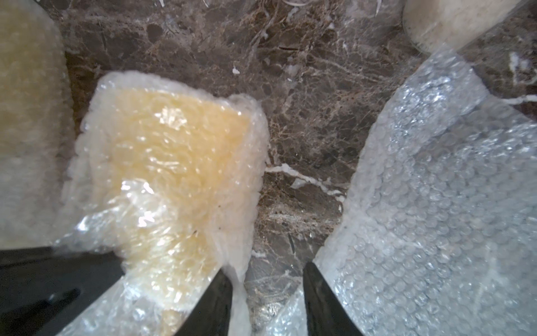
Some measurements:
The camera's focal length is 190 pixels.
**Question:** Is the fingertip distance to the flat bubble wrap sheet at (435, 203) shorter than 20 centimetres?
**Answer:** yes

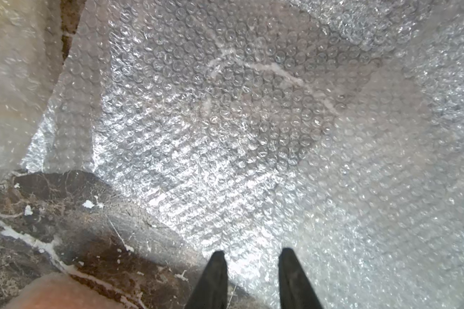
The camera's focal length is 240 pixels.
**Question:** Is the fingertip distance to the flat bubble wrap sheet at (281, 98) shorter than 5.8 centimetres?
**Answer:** no

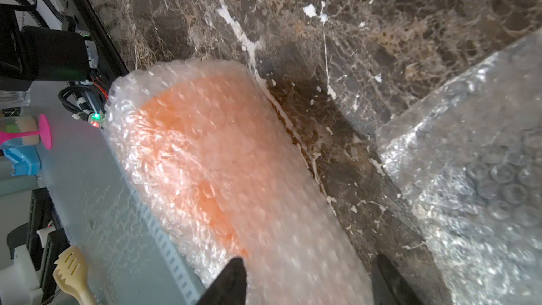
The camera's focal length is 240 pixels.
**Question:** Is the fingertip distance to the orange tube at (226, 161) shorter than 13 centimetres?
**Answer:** yes

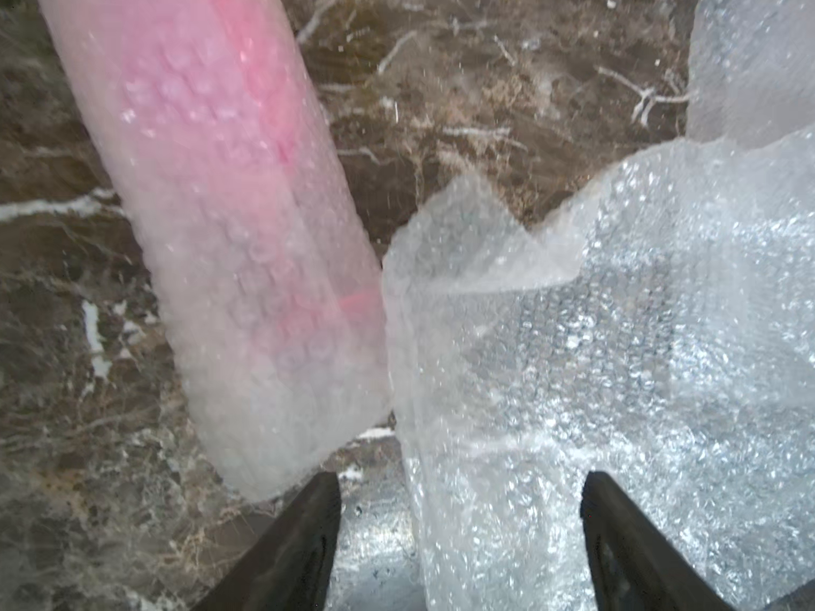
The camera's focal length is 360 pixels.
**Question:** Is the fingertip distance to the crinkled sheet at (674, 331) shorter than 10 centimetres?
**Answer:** no

